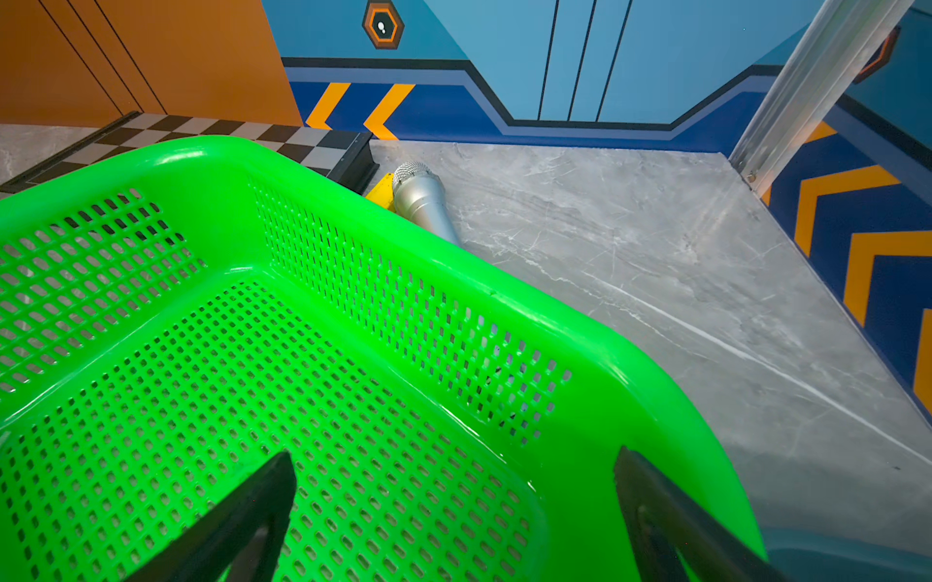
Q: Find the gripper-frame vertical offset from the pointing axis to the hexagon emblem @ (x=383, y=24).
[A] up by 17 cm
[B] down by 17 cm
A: A
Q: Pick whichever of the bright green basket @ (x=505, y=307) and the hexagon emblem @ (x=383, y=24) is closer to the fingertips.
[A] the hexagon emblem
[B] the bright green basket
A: B
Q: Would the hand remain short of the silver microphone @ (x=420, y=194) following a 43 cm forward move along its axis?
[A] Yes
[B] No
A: B
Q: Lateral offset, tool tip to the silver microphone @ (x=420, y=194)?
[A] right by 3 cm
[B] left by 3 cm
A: B
